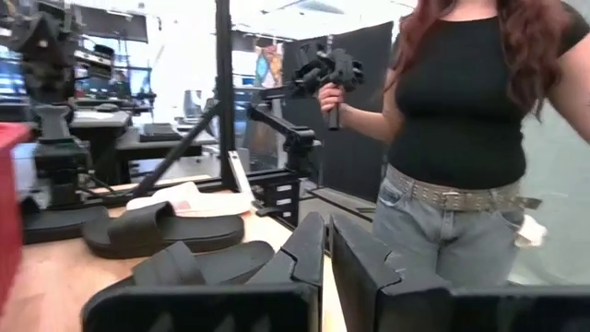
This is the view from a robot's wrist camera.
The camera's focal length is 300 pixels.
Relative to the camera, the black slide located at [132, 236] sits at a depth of 0.455 m.
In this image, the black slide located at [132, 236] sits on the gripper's left.
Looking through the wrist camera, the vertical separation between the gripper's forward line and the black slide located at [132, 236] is 0.197 m down.
